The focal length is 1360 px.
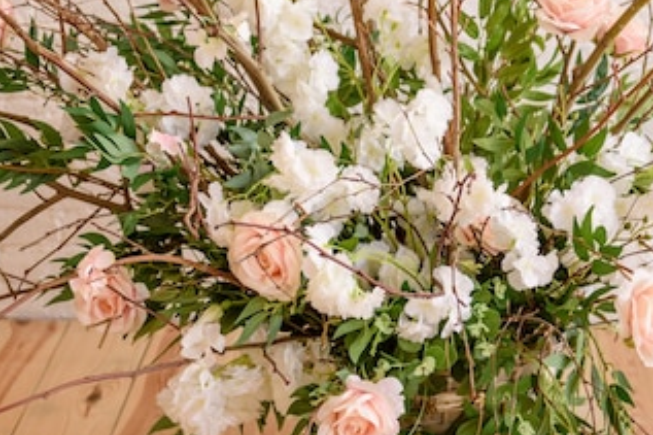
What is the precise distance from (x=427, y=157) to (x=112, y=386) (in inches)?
34.3

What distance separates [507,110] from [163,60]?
349 millimetres

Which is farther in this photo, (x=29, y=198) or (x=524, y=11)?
(x=29, y=198)

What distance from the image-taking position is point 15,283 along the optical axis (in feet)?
7.20

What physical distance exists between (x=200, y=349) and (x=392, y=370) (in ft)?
0.62

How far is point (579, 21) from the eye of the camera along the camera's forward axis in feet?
3.89

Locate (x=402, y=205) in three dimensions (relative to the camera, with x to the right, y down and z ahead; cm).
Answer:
(7, -1, 134)

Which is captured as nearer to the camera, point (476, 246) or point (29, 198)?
point (476, 246)

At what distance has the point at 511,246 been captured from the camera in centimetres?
128

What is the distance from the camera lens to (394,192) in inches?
52.6

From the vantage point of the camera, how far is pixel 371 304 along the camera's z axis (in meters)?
1.25

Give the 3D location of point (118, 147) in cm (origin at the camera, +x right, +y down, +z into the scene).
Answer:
(-20, -7, 131)

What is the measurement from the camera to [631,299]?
1222 mm

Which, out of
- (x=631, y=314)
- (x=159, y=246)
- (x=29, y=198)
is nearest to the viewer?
(x=631, y=314)

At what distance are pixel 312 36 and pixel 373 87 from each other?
9 cm

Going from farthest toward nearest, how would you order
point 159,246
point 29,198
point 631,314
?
point 29,198 > point 159,246 > point 631,314

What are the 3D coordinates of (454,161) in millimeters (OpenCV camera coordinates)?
(121, -53, 1290)

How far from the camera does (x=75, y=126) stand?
4.57 ft

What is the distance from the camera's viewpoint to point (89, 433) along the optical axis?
1.87 m

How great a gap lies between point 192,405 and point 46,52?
0.38 m

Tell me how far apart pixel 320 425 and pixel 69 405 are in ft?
2.39

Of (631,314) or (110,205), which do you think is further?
(110,205)

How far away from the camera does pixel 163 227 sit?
1.38 m
